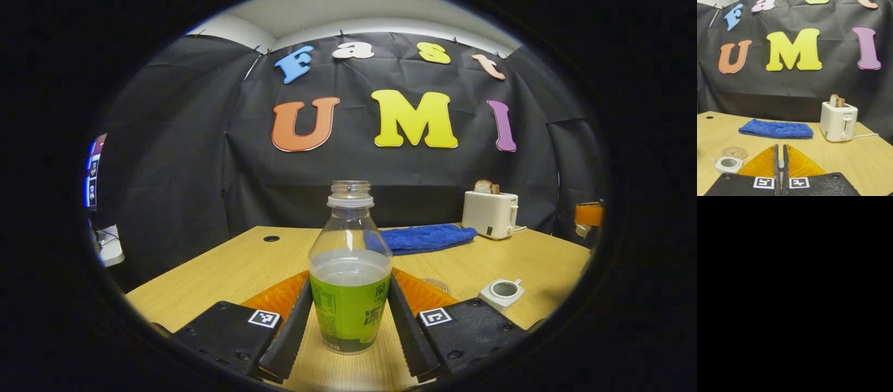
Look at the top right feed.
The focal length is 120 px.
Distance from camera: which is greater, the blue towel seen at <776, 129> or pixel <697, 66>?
Pixel <697, 66>
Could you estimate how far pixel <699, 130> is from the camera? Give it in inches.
17.5 inches
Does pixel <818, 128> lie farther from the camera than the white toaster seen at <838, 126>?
Yes
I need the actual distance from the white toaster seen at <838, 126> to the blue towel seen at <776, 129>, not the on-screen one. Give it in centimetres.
29.3 centimetres
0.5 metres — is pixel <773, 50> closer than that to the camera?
No
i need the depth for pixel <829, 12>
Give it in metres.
0.607 metres
